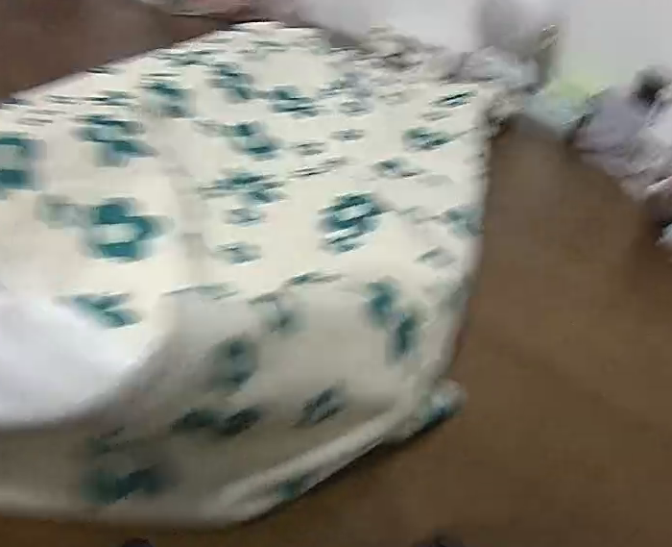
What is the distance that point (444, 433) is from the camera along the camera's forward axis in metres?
0.25

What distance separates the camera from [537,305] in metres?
0.35

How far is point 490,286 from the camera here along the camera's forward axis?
35.3cm

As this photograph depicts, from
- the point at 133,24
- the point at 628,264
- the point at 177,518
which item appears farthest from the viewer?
the point at 133,24

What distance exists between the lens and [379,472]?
0.23 meters

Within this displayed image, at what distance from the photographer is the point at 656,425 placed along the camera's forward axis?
29.2cm

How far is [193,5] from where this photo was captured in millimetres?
699

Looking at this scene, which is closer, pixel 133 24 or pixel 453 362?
pixel 453 362

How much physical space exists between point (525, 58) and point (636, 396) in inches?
18.17

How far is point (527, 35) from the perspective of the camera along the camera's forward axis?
2.133 ft

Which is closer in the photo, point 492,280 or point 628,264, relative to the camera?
point 492,280

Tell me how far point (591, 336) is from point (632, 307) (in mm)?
61

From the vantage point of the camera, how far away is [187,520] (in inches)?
7.28

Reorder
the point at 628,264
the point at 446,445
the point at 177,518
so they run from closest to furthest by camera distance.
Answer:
1. the point at 177,518
2. the point at 446,445
3. the point at 628,264

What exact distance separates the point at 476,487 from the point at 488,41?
0.56 m

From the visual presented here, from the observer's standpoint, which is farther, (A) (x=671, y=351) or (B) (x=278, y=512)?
(A) (x=671, y=351)

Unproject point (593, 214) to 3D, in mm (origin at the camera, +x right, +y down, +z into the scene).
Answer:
(185, -46, 496)

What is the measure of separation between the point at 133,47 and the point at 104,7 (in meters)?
0.15

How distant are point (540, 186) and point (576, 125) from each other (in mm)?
180

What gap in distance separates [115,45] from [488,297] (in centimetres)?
38.4

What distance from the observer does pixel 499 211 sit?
0.45 meters

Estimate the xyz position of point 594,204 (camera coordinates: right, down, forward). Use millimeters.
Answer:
(194, -56, 517)

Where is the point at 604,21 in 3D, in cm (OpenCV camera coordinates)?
(27.4, -26.5, 67.3)
